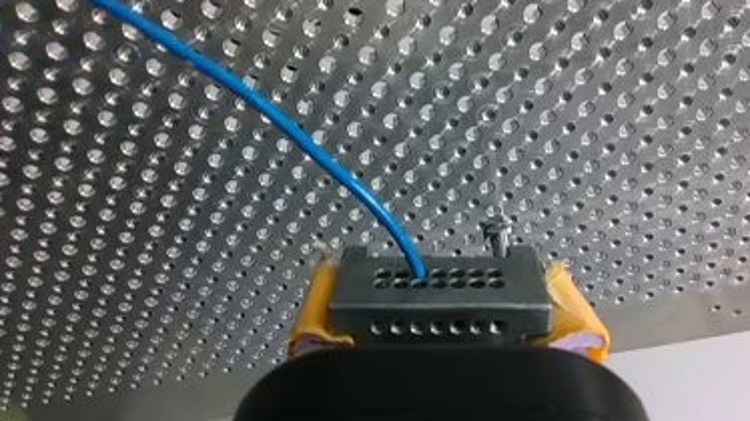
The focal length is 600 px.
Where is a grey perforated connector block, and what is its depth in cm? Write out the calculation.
Position in the image: (480, 303)
Edge pixels: (333, 295), (546, 295)
Apparent span = 546 − 333 = 213 px
Actual span ≈ 3.9 cm
Distance from the camera = focal length × actual span / apparent span = 600 × 3.9 / 213 = 11.0 cm
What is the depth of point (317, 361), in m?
0.08
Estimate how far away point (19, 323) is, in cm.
42.5
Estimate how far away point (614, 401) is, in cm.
8.0
